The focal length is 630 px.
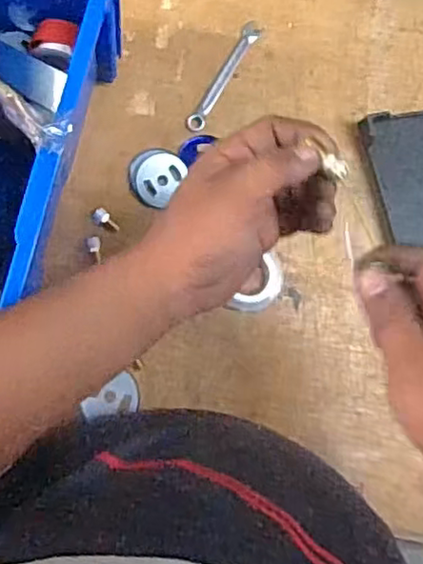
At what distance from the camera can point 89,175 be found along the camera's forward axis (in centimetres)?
59.9

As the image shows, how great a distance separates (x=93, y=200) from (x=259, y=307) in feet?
0.588

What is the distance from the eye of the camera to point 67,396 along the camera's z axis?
0.378m

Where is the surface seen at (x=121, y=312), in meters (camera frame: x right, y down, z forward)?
(-0.052, 0.014, 0.367)

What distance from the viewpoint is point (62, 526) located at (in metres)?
0.359

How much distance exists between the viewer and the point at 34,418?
370 millimetres

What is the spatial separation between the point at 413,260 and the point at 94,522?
0.732ft

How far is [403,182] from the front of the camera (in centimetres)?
61.3

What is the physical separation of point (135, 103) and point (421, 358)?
0.377 m

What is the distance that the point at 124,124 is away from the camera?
609 millimetres

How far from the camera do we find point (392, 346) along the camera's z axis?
36.4 centimetres

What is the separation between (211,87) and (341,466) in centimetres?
35.5

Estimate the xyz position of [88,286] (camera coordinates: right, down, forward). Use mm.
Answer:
(-72, 0, 372)

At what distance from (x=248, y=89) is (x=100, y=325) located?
354mm

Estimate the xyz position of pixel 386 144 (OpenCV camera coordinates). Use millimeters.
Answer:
(162, -133, 607)

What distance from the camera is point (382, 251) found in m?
0.399

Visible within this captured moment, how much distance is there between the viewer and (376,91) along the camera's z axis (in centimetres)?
64.3

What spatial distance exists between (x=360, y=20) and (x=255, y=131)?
0.354 m
